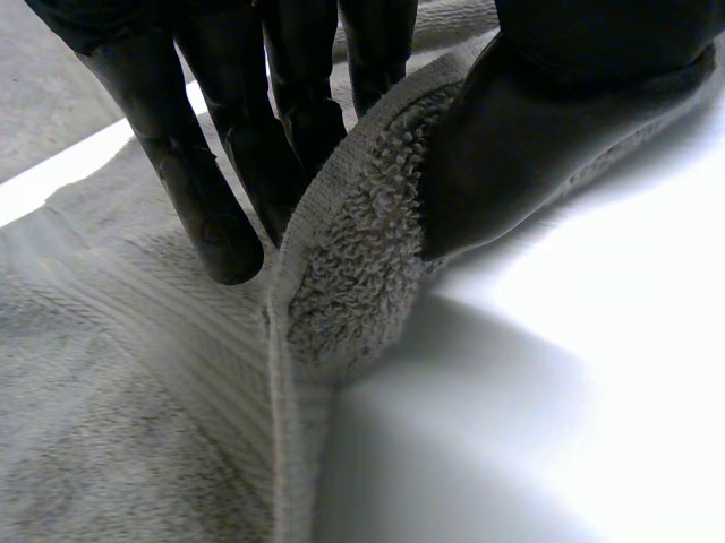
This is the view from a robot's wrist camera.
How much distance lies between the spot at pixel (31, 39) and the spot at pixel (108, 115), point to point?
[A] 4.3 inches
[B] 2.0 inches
A

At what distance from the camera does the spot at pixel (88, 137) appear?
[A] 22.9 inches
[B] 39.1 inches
A

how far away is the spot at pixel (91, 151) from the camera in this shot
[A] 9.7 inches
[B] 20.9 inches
B

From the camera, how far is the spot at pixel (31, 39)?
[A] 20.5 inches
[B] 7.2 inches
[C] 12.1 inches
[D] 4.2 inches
A

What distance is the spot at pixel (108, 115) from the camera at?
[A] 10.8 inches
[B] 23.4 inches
B

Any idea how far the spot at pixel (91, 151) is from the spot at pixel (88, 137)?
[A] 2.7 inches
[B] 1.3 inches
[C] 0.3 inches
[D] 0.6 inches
A

